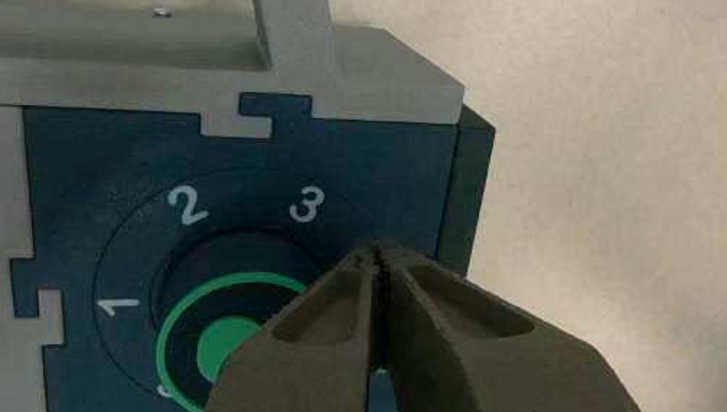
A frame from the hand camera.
Operator: Give the depth of the surface at column 137, row 111 relative to the camera.
Robot: Maybe 134 mm.
Operator: Is the surface at column 573, row 149 nearer to the point the photo was taken from than the surface at column 273, row 153?
Robot: Nope.
Operator: The surface at column 447, row 389 or the surface at column 263, row 150, farther from camera?
Robot: I'd go with the surface at column 263, row 150.
Operator: Give the depth of the surface at column 6, row 264 relative to the camera.
Robot: The surface at column 6, row 264 sits about 142 mm away.
